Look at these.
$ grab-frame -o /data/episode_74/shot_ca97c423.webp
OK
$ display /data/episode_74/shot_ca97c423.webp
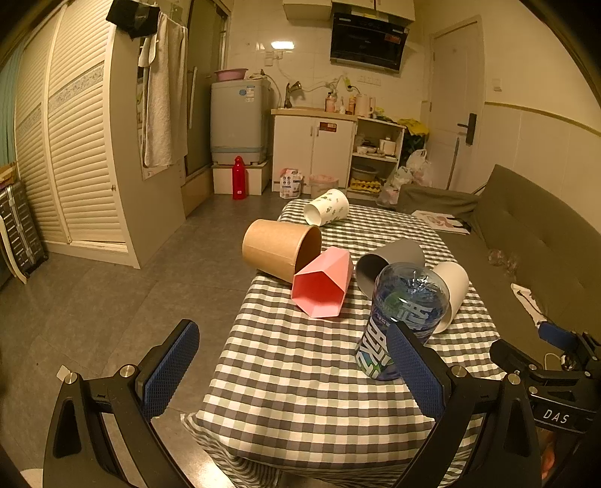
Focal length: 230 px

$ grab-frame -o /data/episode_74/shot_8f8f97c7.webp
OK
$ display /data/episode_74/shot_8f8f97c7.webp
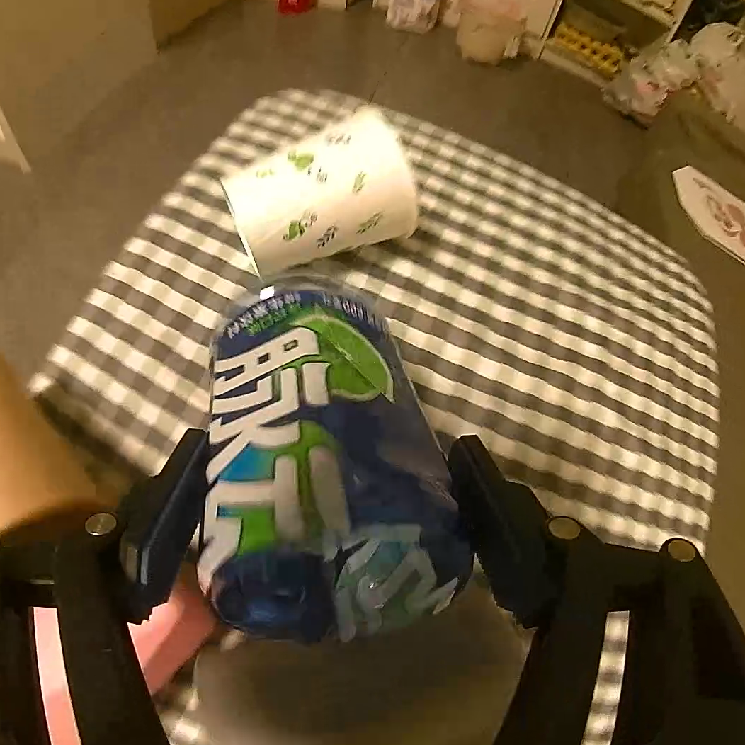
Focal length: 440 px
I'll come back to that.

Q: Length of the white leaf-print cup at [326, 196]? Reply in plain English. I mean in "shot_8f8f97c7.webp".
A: Probably 8.4 centimeters.
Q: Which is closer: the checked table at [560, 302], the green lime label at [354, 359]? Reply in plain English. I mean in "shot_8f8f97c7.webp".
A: The green lime label is closer to the camera.
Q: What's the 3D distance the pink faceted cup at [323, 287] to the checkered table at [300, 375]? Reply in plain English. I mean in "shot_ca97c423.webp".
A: Around 12.2 centimeters, point to point.
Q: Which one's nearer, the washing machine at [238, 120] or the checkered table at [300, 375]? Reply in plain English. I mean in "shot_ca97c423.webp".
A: The checkered table is nearer.
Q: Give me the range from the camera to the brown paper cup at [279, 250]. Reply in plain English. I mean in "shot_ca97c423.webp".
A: The camera is 28.7 centimeters from the brown paper cup at [279, 250].
